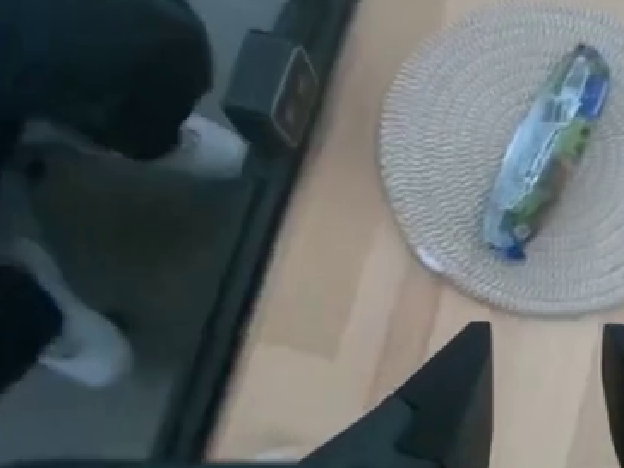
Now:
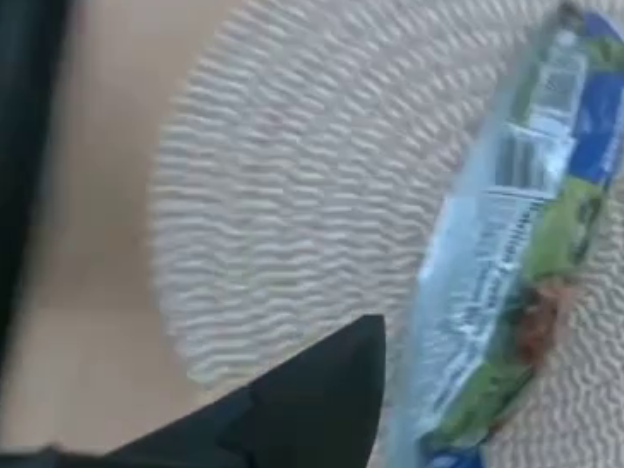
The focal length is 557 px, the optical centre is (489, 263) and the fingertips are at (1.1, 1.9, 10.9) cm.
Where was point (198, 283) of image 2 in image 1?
[398, 151]
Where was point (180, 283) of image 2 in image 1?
[390, 151]
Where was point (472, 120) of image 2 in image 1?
[532, 95]
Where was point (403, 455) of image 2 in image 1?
[492, 228]
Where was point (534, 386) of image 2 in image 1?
[555, 212]
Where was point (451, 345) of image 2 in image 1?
[517, 186]
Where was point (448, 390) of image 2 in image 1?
[516, 198]
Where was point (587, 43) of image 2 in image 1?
[589, 61]
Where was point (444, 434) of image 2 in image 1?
[512, 217]
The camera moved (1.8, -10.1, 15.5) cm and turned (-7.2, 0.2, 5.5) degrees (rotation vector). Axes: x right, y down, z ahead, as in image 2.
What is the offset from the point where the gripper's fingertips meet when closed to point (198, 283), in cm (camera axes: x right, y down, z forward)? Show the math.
In image 1: (398, 151)
Lens distortion: small
Without the rotation = (398, 151) rotated by (7.2, -0.2, -5.5) degrees = (379, 86)
Parallax in y = 86 - 283 = -197 px
Pixels from centre = 86 - 263 = -177 px
Depth = (focal length × move down - pixels from centre × move ahead) / parallax = (557 × (-10.1) - (-177) × 15.5) / (-197) = (-5625.7 - (-2743.5)) / (-197) = -2882.2 / (-197) = 14.6 cm
Right of the camera = (x - centre x) × depth / focal length = (198 - 489) × 14.6 / 557 = -7.6 cm
Down from the camera = (y - centre y) × depth / focal length = (283 - 263) × 14.6 / 557 = 0.5 cm
From the fingertips = (right, down, depth) - fingertips = (-7.6, 0.5, 14.6) - (1.1, 1.9, 10.9) = (-8.7, -1.4, 3.7) cm
Is that point where the fingertips would close? no
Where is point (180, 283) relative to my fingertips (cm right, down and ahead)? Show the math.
In image 1: (390, 151)
Lens distortion: small
Without the rotation = (390, 151) rotated by (7.2, -0.2, -5.5) degrees = (371, 87)
Parallax in y = 87 - 283 = -196 px
Pixels from centre = 87 - 263 = -176 px
Depth = (focal length × move down - pixels from centre × move ahead) / parallax = (557 × (-10.1) - (-176) × 15.5) / (-196) = (-5625.7 - (-2728)) / (-196) = -2897.7 / (-196) = 14.8 cm
Right of the camera = (x - centre x) × depth / focal length = (180 - 489) × 14.8 / 557 = -8.2 cm
Down from the camera = (y - centre y) × depth / focal length = (283 - 263) × 14.8 / 557 = 0.5 cm
From the fingertips = (right, down, depth) - fingertips = (-8.2, 0.5, 14.8) - (1.1, 1.9, 10.9) = (-9.3, -1.4, 3.9) cm
Is that point where the fingertips would close? no
